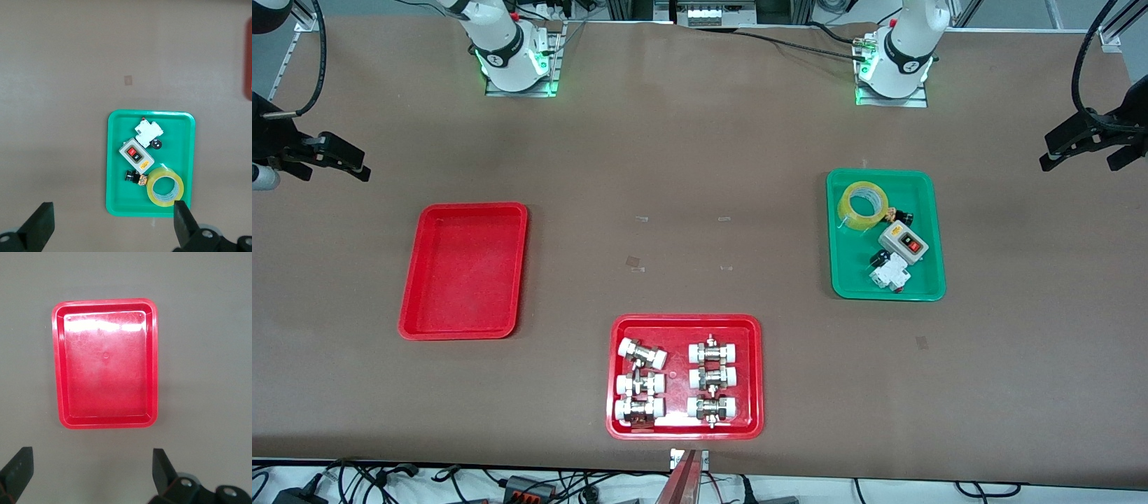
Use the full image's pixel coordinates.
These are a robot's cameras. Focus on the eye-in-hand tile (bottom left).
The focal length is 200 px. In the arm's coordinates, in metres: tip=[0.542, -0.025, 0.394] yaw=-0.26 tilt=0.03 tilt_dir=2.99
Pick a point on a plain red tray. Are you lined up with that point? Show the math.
Plain red tray: at (104, 367)
Spot straight below the gripper: (107, 383)
Gap right in the picture ≈ -0.007 m
Gap up in the picture ≈ 0.043 m
Picture right, in the arm's axes = (cos(yaw), sin(yaw)) = (cos(-0.26), sin(-0.26)) = (0.966, -0.257)
Picture up, in the arm's axes = (-sin(yaw), cos(yaw)) = (0.257, 0.966)
Move = gap right × picture right + gap up × picture up = -0.007 × (0.966, -0.257) + 0.043 × (0.257, 0.966) = (0.004, 0.043) m
Goal = tip + move = (0.542, -0.025) + (0.004, 0.043) = (0.546, 0.018) m
Length of the move = √(0.004² + 0.043²) = 0.043 m
Lined up (within 0.02 m)? 0.043 ≥ 0.02, so no
